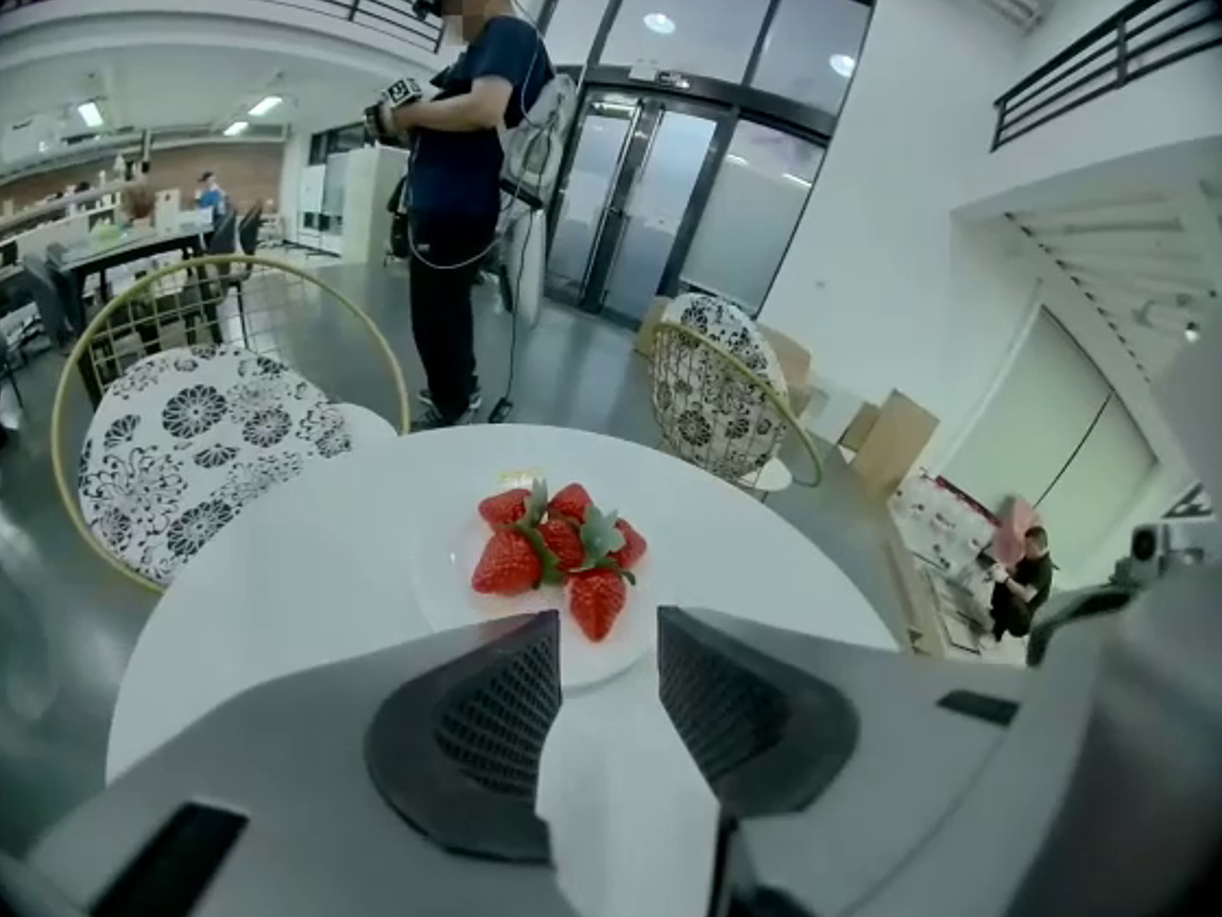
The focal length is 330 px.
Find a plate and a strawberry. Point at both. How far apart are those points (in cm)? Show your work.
Plate: pixel (448, 549), depth ≈ 17.2 cm
Strawberry: pixel (596, 592), depth ≈ 15.3 cm
Offset across the image ≈ 8.5 cm
Depth offset = 17.2 − 15.3 = 1.9 cm
Straight-line distance = √(offset across the image² + depth offset²) = √(8.5² + 1.9²) = 8.7 cm
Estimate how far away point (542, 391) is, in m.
1.99
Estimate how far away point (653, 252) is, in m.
3.12
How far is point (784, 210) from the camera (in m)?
2.44
